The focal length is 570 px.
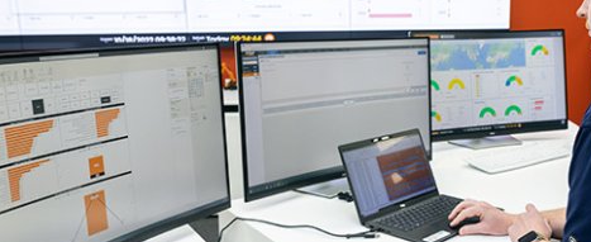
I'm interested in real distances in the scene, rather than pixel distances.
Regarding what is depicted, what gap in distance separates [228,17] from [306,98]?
2.35m

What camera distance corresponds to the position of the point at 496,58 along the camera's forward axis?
1.88 metres

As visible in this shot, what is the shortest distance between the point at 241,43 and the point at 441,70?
76 centimetres

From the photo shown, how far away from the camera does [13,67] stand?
99 cm

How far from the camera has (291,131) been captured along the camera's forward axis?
1.47 m

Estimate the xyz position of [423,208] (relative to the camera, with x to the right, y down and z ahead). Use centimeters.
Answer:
(31, 21, 133)

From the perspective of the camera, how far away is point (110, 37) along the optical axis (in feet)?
12.4

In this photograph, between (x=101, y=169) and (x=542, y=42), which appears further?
(x=542, y=42)

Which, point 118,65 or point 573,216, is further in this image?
point 118,65

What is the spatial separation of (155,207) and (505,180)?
95cm

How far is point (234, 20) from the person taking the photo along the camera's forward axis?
3707 mm

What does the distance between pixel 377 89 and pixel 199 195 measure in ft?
1.91

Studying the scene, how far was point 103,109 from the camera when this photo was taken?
111 centimetres

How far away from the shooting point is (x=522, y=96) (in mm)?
1923

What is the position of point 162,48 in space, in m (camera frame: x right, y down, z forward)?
(-0.26, -0.15, 1.18)

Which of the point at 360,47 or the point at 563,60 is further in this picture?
the point at 563,60

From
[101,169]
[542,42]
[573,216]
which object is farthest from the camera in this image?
[542,42]

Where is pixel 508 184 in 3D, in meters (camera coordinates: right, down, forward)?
(0.60, 0.18, 1.53)

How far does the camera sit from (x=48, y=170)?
1.05m

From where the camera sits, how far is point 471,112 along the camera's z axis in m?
1.89

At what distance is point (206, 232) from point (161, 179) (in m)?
1.73

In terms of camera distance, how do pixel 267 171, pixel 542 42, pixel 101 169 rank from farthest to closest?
pixel 542 42 > pixel 267 171 > pixel 101 169

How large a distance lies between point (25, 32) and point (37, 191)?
123 inches
